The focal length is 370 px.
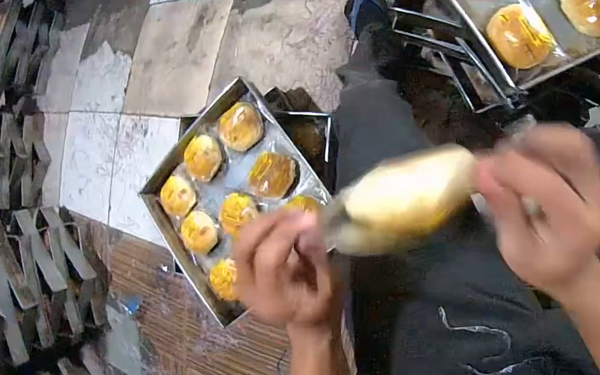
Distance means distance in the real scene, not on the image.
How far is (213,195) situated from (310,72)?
0.391 m

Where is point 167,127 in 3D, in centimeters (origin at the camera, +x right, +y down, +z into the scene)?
(-43.5, -20.3, 113.6)

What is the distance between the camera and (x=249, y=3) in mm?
995

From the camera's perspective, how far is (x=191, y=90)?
3.593 feet

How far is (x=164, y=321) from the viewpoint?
1.193 meters

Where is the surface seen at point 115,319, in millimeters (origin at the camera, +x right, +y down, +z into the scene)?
(-789, 496, 1318)

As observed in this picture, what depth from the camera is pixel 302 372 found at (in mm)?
310

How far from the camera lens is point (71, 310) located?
1.137m

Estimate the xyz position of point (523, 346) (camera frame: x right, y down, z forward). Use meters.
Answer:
(0.217, 0.153, 0.288)

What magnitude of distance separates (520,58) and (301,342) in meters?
0.435

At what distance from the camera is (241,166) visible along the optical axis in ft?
2.788

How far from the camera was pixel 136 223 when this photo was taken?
1214mm

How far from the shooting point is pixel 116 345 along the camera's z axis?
4.408 feet

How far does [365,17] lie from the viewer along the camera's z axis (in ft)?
2.468
